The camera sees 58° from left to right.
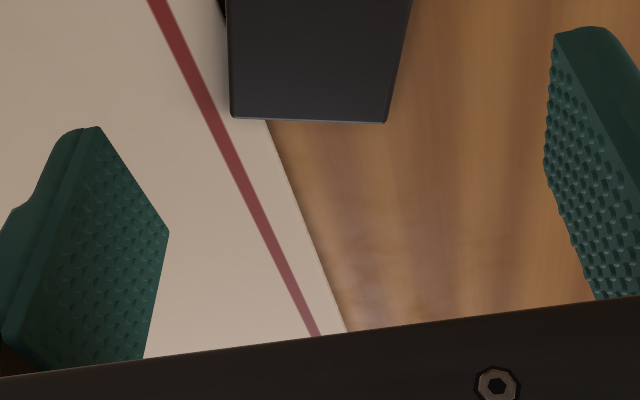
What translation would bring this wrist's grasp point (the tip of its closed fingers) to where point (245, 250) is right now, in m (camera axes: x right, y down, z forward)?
(-0.046, 0.041, 0.199)

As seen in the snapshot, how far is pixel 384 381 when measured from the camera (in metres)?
0.063

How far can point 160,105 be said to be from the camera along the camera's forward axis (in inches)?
9.95

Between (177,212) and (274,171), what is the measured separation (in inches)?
2.41

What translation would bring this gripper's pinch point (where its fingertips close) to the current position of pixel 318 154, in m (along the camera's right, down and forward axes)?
(-0.003, -0.010, 0.149)

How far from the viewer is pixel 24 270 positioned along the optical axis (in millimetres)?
99

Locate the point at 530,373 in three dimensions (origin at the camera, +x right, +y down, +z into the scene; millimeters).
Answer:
(22, 18, 60)

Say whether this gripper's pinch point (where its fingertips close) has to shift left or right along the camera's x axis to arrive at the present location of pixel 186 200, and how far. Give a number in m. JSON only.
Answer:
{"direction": "left", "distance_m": 0.072}

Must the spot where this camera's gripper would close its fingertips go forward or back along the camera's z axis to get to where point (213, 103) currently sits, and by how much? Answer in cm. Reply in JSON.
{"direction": "forward", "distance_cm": 12.2}

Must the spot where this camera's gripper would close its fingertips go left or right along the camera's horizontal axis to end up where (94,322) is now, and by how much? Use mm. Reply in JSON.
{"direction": "left", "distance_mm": 46}

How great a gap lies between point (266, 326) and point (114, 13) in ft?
0.781

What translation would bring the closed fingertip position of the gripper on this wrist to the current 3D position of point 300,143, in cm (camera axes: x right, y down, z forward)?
(-1.2, -1.5, 14.3)

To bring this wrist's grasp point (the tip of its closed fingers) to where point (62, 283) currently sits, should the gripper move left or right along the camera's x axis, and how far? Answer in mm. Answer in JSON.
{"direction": "left", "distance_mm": 49}

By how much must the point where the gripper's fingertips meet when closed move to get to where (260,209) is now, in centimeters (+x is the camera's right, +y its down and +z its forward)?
(-3.4, 1.7, 17.3)

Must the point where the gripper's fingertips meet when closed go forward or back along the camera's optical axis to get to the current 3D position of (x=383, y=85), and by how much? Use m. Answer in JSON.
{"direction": "forward", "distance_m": 0.108}

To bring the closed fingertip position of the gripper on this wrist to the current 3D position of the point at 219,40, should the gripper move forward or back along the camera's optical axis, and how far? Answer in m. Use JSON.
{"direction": "forward", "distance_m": 0.099}

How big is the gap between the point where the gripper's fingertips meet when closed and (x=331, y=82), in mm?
112

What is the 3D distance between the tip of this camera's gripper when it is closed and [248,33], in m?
0.106

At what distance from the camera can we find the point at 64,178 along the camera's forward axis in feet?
0.374

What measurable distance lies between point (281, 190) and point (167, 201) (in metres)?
0.060
